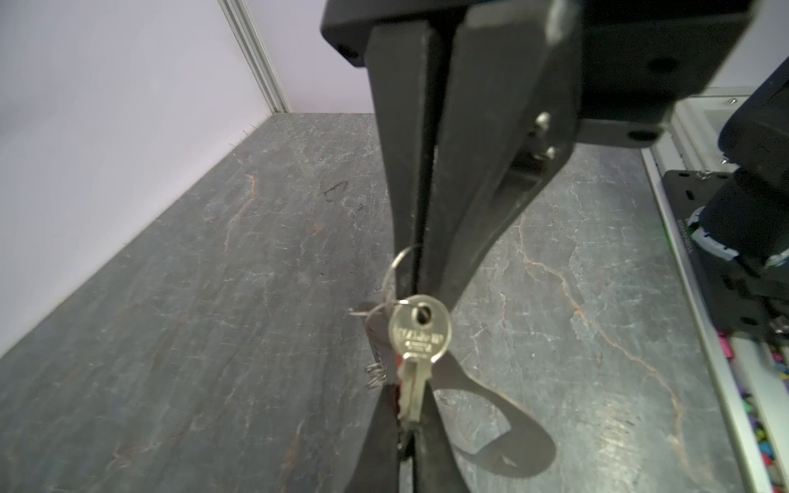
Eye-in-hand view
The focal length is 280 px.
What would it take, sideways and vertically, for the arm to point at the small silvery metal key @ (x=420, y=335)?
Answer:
You'd go 0.3 inches to the right and 1.2 inches up.
